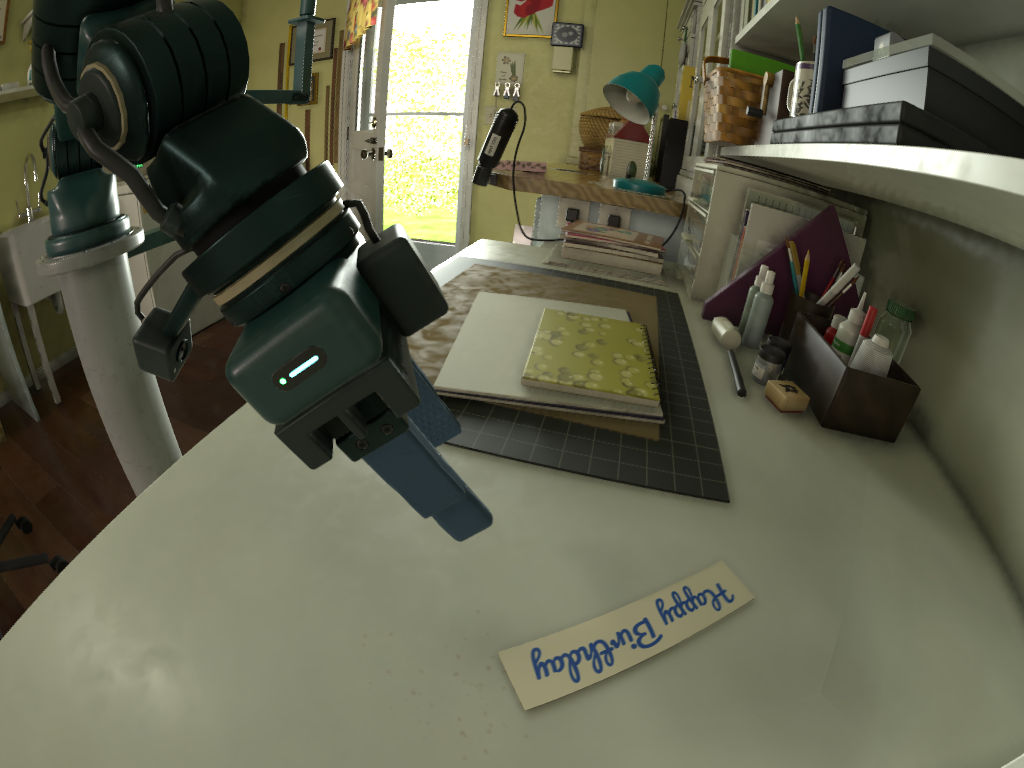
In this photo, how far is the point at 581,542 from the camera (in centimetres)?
31.3

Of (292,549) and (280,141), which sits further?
(292,549)

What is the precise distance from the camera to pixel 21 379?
1.201 meters

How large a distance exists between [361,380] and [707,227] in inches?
32.05

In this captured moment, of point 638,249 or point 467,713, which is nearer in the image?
point 467,713

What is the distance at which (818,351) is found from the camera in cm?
51.4

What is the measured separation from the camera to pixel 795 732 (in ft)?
0.581

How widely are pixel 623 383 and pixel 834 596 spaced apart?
11.61 inches

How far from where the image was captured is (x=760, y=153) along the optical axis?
0.621m

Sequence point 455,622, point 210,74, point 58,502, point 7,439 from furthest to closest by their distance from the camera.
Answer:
1. point 7,439
2. point 58,502
3. point 455,622
4. point 210,74

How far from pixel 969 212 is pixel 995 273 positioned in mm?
183

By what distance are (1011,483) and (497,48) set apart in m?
2.788

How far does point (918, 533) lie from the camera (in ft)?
1.030

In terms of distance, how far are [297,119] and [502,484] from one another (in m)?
3.248

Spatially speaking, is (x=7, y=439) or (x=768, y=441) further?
(x=7, y=439)

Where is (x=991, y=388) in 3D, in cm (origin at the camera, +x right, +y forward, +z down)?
(58.3, 33.5, 0.5)

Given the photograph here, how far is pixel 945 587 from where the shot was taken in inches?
9.91

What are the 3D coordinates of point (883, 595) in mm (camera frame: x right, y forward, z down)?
(304, 258, 173)

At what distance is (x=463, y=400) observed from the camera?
1.500ft

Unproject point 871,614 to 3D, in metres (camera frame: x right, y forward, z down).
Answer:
(0.278, 0.244, 0.178)

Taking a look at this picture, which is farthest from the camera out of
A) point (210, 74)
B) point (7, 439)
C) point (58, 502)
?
point (7, 439)

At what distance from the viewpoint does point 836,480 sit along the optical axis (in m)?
0.387

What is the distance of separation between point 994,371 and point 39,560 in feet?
6.710
